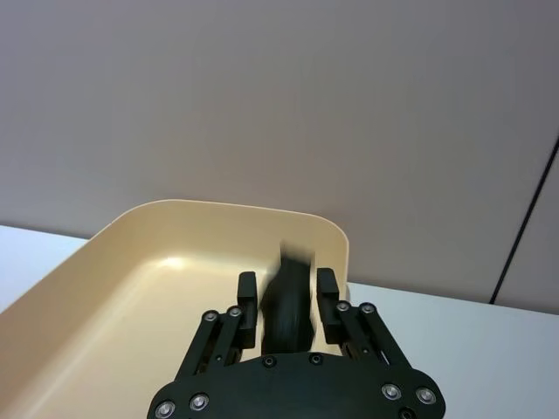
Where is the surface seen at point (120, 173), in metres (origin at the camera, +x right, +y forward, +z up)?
(-0.184, 0.397, 0.042)

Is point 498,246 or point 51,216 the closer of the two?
point 498,246

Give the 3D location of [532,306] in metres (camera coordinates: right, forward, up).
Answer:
(0.260, 0.348, -0.099)

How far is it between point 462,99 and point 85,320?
0.39 meters

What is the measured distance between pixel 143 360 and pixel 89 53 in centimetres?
29.2

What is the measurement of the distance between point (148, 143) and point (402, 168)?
258mm

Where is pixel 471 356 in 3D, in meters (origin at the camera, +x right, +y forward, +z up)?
(0.173, 0.305, -0.132)

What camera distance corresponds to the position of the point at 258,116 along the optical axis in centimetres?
31.4

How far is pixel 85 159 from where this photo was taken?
0.40 metres

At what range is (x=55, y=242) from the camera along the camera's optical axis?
464 mm

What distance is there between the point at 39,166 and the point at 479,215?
19.55 inches

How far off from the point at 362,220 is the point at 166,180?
0.719 feet

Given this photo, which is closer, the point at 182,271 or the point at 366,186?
the point at 366,186

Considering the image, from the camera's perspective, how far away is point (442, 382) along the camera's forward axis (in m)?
0.29

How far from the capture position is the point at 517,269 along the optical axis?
33.1cm

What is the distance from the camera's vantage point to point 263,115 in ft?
1.02

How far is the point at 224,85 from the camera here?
30.6 cm

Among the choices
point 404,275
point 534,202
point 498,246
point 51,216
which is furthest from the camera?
point 51,216

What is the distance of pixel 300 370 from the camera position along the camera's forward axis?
111mm

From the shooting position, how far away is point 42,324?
290mm

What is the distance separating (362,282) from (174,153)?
0.25 metres

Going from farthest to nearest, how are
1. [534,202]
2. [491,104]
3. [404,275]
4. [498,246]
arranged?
[404,275] → [498,246] → [534,202] → [491,104]

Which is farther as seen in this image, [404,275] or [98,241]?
[404,275]
